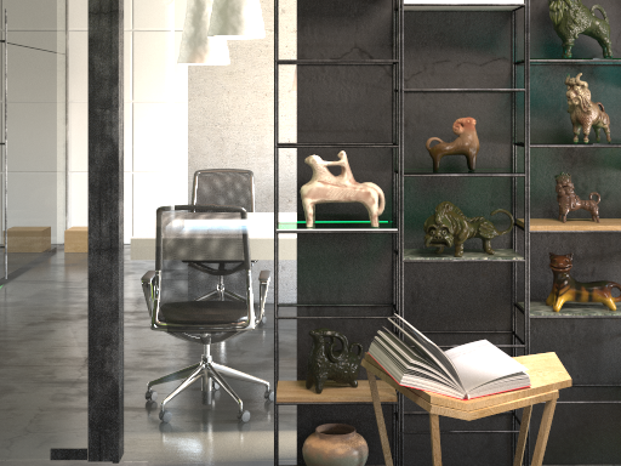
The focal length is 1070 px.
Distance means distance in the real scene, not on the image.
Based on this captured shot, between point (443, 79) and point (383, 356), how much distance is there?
1.23m

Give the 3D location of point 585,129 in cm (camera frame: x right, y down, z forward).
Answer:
(109, -41, 423)

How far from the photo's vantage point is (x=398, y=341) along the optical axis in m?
3.98

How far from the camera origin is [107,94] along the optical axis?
4.51 metres

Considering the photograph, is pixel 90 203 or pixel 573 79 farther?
pixel 90 203

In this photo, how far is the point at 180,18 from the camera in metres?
4.47

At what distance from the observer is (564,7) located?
13.7 feet

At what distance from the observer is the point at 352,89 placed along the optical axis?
4444 millimetres

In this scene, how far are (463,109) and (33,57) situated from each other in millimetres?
1836

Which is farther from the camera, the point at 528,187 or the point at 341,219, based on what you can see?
the point at 341,219

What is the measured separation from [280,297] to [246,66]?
0.99m

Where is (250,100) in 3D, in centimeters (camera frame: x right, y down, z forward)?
(-25, -56, 452)

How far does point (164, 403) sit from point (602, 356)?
186cm

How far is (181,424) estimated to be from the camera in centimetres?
468

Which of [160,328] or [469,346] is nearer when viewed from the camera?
[469,346]

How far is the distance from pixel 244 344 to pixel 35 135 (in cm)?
125

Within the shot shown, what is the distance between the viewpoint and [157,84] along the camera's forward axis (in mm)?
4508

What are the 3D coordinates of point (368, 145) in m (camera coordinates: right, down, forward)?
(0.24, -0.37, 4.47)

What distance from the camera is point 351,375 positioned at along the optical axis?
4430mm

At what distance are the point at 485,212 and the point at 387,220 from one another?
0.41 m

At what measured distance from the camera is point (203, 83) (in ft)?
14.8
